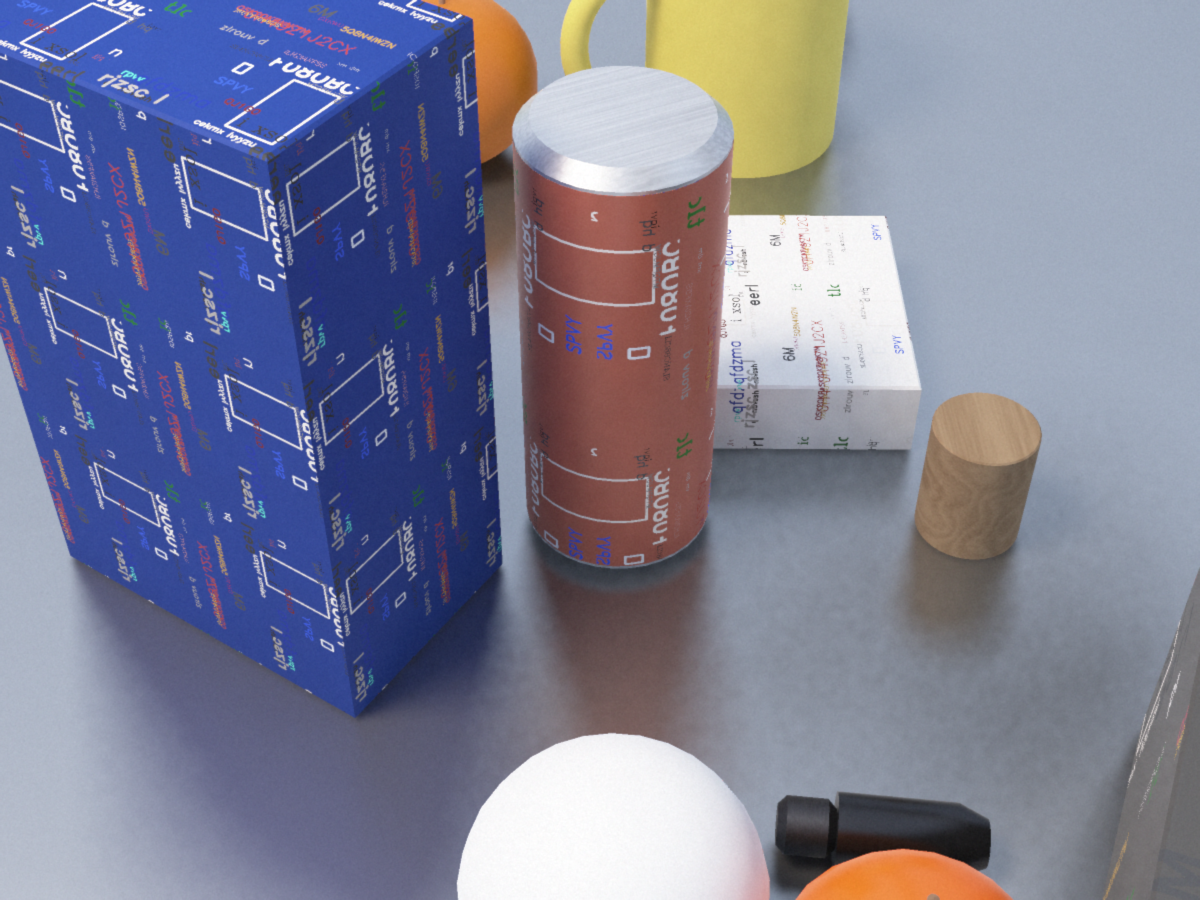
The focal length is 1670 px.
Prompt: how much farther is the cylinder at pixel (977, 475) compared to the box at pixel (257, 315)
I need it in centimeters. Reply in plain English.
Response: Relative to the camera, the cylinder at pixel (977, 475) is deeper than the box at pixel (257, 315) by 10.4 centimeters.

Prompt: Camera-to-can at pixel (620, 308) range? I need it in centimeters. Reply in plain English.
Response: From the lens, the can at pixel (620, 308) is about 40.2 centimeters away.

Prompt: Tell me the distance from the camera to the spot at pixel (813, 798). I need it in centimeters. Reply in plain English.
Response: From the lens, the spot at pixel (813, 798) is about 39.7 centimeters away.

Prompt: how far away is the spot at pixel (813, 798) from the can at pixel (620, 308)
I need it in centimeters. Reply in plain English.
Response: Measured in 3D, the distance from the can at pixel (620, 308) to the spot at pixel (813, 798) is 12.6 centimeters.

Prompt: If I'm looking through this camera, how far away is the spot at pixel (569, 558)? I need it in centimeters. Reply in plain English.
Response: The spot at pixel (569, 558) lies at roughly 47.4 centimeters from the camera.

